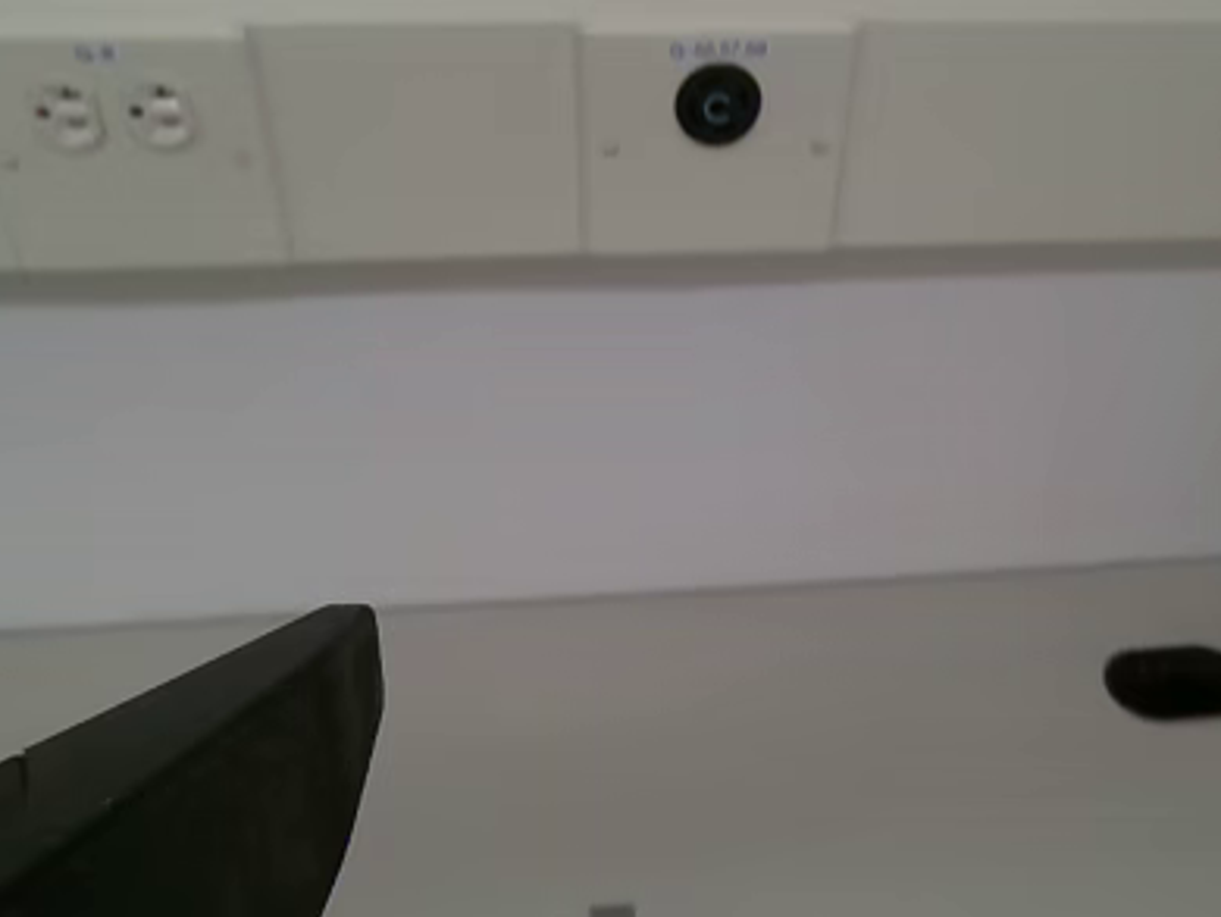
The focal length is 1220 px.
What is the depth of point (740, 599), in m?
0.835
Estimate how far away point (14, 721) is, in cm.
73.5
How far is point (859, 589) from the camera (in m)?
0.847
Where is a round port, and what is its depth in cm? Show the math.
Pixel: (718, 104)
Edges: (688, 134), (750, 72)
Size in the image = √((750 − 688)² + (134 − 72)²) = 88 px
Real size ≈ 4.1 cm
Depth = focal length × real size / size in the image = 1220 × 4.1 / 88 = 56.8 cm
